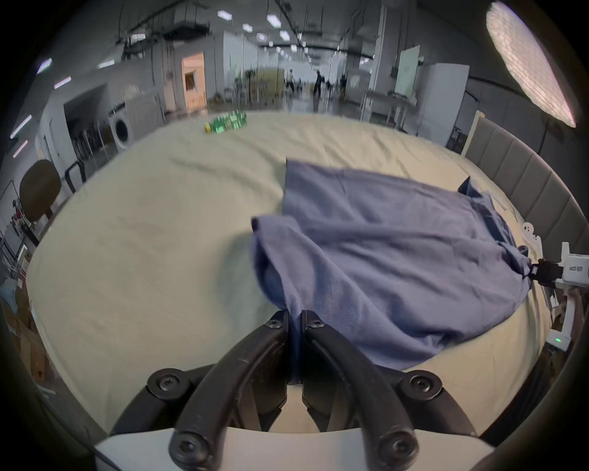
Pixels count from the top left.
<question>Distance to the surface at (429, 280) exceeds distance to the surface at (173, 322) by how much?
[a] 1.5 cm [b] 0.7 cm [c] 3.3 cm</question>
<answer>[c]</answer>
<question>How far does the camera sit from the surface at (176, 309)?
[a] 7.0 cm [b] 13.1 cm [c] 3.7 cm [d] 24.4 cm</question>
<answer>[b]</answer>
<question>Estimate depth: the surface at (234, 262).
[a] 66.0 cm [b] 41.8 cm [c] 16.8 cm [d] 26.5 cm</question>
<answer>[c]</answer>
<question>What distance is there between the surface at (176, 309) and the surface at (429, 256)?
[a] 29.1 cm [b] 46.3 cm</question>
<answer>[a]</answer>
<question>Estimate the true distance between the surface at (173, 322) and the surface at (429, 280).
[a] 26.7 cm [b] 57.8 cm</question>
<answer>[a]</answer>
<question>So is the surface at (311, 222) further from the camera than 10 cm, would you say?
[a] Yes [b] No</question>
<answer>[a]</answer>
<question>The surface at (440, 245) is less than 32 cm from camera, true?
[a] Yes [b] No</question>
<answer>[a]</answer>
